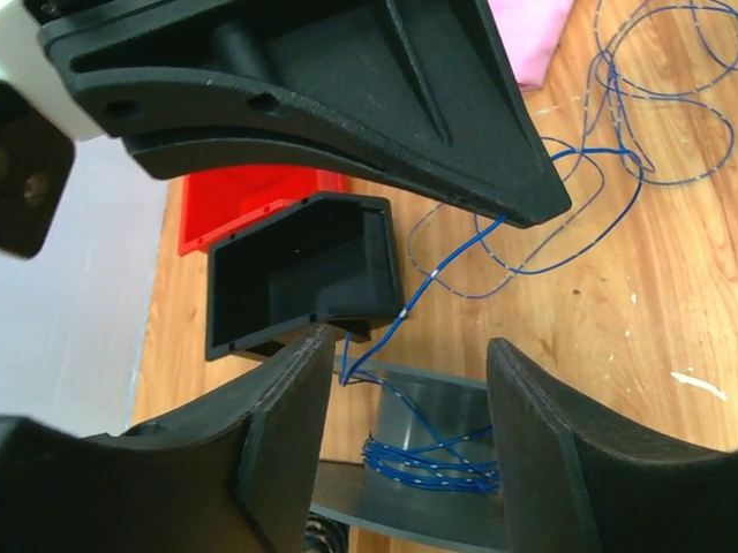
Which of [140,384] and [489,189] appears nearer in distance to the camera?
[489,189]

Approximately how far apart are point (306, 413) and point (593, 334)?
30.1 cm

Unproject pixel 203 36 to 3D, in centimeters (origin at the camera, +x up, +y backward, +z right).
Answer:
(5.7, -12.2, -3.9)

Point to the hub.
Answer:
(450,403)

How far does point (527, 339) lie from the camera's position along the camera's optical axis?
379 mm

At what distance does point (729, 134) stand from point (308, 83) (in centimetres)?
35.8

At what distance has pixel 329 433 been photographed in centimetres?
45.2

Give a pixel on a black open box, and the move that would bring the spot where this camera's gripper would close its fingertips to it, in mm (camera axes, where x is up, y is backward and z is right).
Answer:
[294, 277], offset (19, -387, -89)

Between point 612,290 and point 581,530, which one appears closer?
point 581,530

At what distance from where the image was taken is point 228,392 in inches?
3.83

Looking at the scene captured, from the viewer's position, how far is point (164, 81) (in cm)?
11.5

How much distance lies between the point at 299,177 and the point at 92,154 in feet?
0.916

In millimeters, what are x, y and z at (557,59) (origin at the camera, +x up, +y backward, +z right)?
(201, -447, 175)

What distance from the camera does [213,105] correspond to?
125 millimetres

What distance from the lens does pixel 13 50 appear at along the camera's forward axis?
0.422 ft

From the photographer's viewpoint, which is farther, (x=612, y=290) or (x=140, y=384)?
(x=140, y=384)

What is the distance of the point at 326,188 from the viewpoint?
19.61 inches

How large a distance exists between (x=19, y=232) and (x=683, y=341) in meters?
0.360

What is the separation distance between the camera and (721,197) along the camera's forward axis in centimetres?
33.3
